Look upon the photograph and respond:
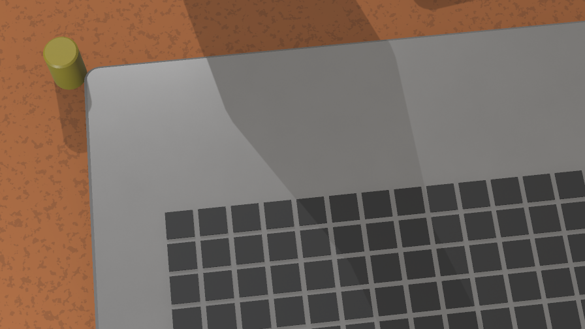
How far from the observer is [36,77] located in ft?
2.19

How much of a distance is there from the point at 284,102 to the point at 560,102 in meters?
0.17

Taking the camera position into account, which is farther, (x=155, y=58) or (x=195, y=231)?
(x=155, y=58)

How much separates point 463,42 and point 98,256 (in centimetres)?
25.4

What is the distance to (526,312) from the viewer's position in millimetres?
605

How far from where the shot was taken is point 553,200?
0.63 m

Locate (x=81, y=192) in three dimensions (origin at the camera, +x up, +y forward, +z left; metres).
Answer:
(-0.017, 0.641, 0.125)

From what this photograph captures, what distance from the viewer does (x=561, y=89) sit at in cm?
65.5

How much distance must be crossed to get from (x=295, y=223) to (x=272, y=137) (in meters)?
0.06

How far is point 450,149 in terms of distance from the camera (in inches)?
25.20

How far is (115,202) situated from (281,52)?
0.14m

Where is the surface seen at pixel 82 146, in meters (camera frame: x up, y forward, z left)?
(0.011, 0.651, 0.126)

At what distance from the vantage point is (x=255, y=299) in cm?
60.7

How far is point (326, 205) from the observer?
627 mm

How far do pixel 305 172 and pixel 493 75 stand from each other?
131 mm

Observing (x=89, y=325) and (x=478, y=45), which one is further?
(x=478, y=45)

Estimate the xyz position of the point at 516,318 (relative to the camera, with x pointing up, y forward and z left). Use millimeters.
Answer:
(-86, 605, -125)

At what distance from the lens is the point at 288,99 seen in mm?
650

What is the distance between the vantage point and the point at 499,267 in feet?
2.02

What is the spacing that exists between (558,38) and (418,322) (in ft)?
0.66
